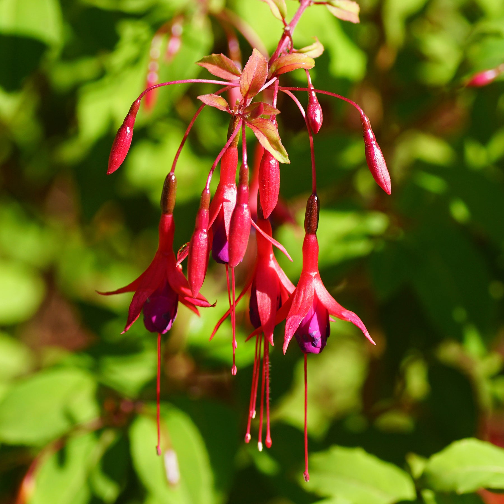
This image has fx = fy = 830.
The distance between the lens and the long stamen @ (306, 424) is 18.8 cm.
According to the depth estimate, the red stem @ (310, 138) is 17.8 cm from the camera.
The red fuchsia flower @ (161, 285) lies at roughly 18.4 cm from the camera.
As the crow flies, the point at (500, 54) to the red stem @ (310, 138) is 7.5 cm.
